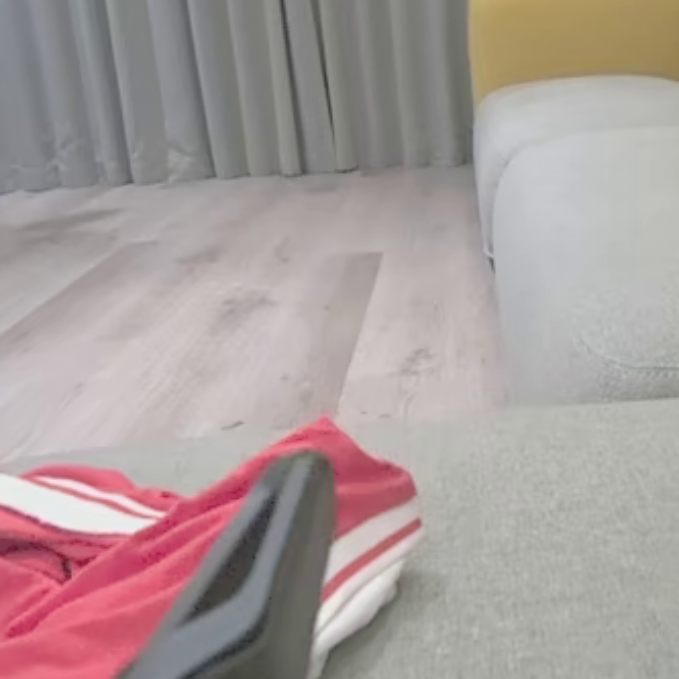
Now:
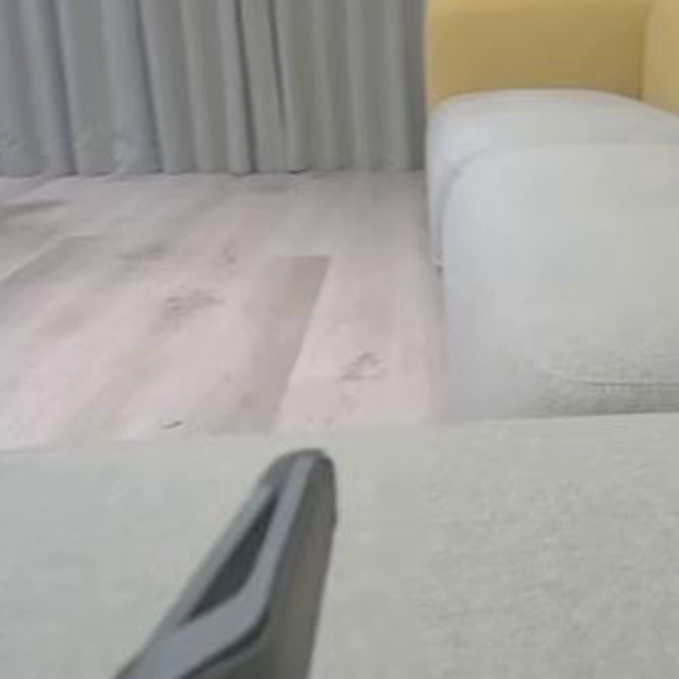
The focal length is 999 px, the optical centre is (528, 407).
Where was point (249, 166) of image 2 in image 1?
[300, 167]
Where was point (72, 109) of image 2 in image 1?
[125, 118]
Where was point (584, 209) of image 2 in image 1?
[636, 193]
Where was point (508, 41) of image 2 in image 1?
[552, 30]
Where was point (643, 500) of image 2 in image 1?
out of view
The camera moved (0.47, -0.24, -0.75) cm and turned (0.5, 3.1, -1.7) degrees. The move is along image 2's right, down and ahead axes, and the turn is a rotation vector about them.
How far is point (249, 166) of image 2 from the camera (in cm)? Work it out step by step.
Same point in image 1: (300, 167)
Lens distortion: small
Corrected for the turn = (300, 167) rotated by (-0.5, -3.1, 1.7) degrees = (250, 165)
Disparity in x = 250 - 249 = 1 px, too small to triangulate
Depth by eye ≈ 372.2 cm
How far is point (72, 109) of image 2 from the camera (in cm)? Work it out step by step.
Same point in image 1: (125, 118)
Lens distortion: small
Corrected for the turn = (125, 118) rotated by (-0.5, -3.1, 1.7) degrees = (71, 108)
Disparity in x = 71 - 72 = -1 px, too small to triangulate
Depth by eye ≈ 356.9 cm
